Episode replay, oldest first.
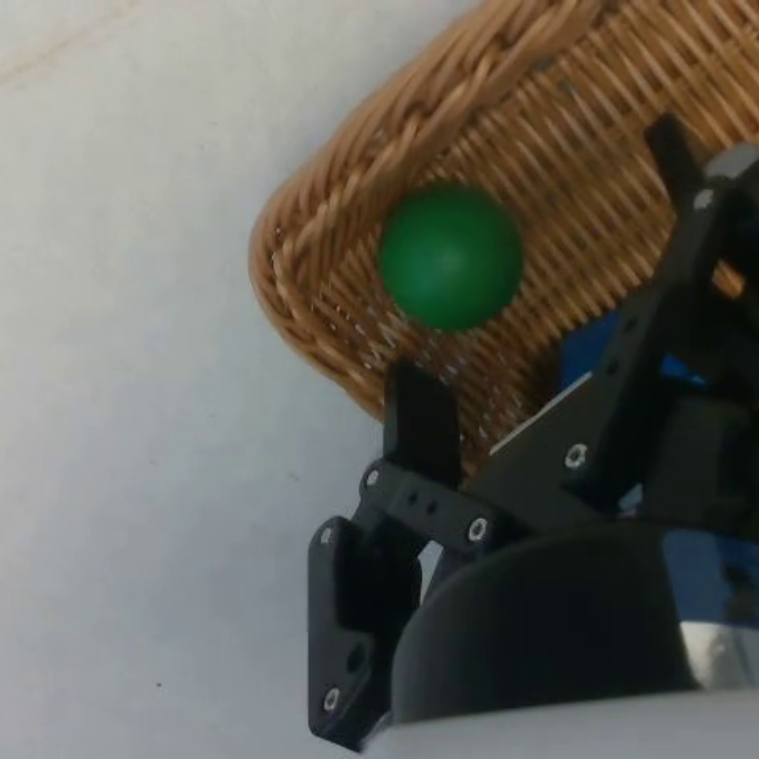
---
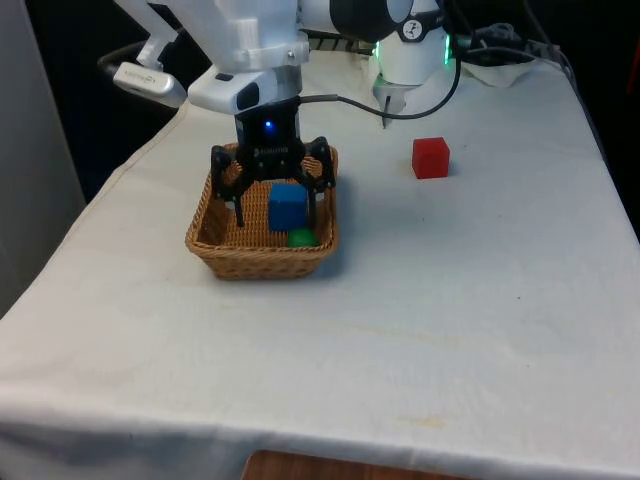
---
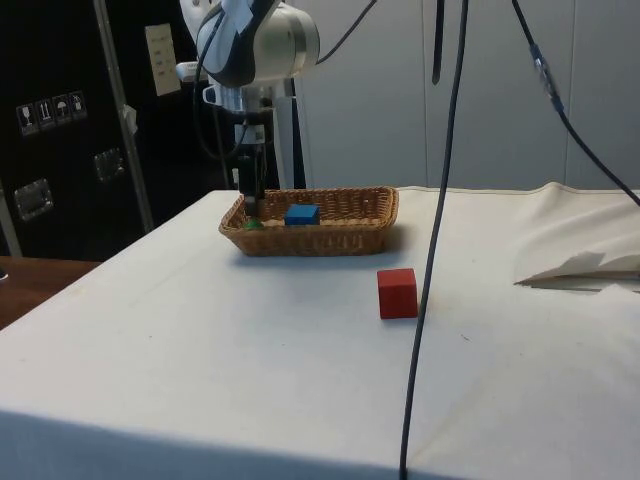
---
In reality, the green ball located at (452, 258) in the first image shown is 43 millimetres wide.
